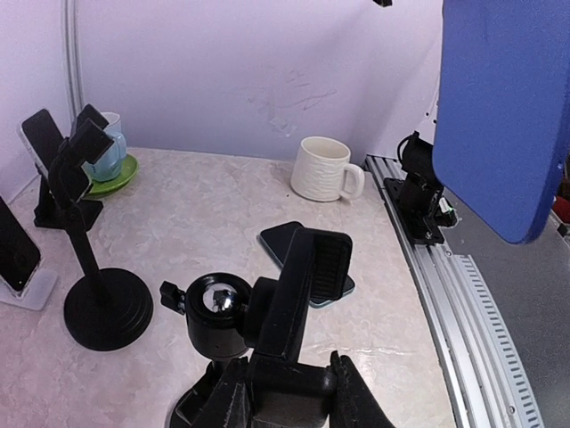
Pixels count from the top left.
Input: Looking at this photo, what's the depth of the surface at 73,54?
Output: I'd say 21.7 in.
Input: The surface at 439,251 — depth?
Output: 19.0 in.
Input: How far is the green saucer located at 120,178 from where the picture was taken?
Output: The depth is 20.3 in.
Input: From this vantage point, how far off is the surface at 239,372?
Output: Its depth is about 3.0 in.
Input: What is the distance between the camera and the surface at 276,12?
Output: I'd say 21.6 in.
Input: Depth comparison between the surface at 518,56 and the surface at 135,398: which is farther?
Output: The surface at 135,398 is more distant.
